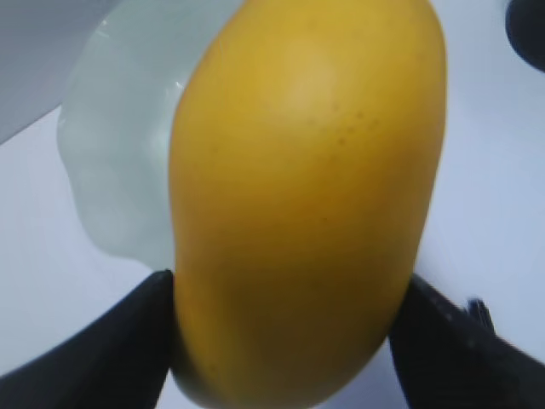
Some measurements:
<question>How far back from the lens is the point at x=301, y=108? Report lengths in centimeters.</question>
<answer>Roughly 6.8 centimeters from the viewpoint.</answer>
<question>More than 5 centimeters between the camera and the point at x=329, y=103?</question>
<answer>yes</answer>
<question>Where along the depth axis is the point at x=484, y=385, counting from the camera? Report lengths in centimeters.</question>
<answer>Its depth is about 6.9 centimeters.</answer>
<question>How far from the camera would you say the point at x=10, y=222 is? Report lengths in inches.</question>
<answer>I'd say 12.0 inches.</answer>
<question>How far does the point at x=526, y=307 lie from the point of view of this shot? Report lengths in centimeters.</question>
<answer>25.1 centimeters from the camera.</answer>
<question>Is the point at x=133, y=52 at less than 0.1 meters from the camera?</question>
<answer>no</answer>
